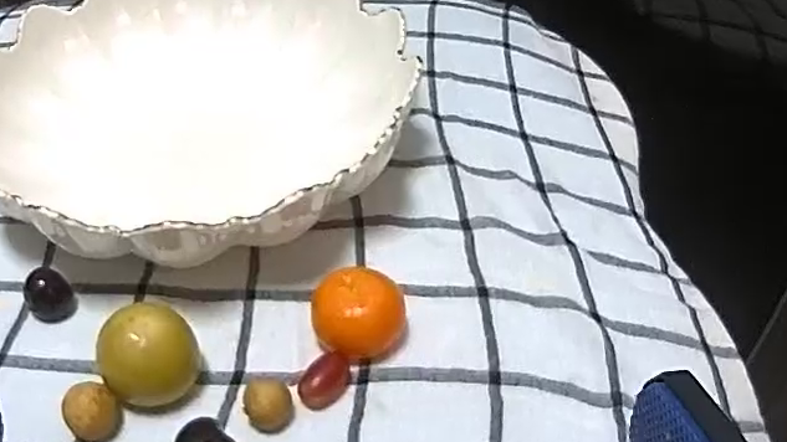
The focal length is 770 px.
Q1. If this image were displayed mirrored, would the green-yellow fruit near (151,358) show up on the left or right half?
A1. Right

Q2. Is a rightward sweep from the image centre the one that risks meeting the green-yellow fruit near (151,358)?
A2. No

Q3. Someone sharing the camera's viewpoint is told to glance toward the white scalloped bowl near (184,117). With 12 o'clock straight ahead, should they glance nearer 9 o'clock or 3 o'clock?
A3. 9 o'clock

